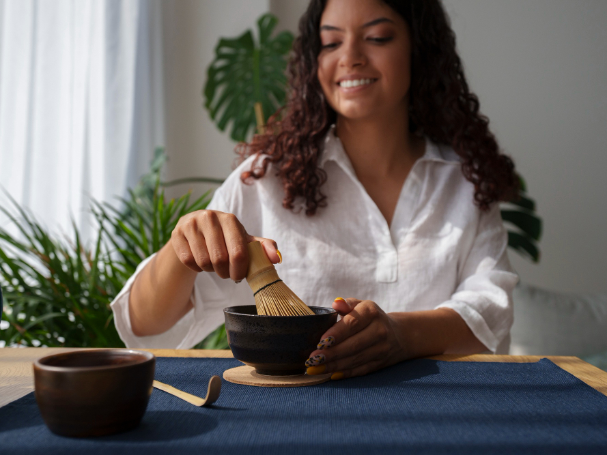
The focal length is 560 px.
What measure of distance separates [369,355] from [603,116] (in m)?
2.65

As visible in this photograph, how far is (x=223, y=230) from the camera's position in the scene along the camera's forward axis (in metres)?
0.75

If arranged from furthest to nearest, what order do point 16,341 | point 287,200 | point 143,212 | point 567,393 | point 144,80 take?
point 144,80 > point 143,212 > point 16,341 > point 287,200 > point 567,393

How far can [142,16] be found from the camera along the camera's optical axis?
2584 mm

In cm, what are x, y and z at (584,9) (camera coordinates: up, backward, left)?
(111, -284, -143)

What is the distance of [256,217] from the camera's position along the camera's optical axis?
1.34 metres

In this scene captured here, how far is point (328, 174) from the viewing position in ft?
4.46

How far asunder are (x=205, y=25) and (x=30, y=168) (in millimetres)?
1356

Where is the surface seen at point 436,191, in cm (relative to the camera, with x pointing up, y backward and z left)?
(9, -135, -32)

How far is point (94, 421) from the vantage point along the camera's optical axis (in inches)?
18.5

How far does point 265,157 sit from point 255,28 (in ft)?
6.03

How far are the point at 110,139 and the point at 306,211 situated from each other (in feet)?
4.78

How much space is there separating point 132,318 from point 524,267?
2299 mm

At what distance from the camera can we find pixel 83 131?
7.44ft

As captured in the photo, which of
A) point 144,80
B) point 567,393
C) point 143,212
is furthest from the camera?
point 144,80

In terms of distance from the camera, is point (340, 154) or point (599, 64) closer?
point (340, 154)

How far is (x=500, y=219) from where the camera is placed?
137 cm

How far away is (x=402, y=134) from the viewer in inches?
56.8

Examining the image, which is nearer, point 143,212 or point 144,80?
point 143,212

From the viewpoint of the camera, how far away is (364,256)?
1.26m

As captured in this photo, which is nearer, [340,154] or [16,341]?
[340,154]

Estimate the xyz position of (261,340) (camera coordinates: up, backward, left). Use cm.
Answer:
(-13, -67, 5)

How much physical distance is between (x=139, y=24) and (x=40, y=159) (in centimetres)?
84
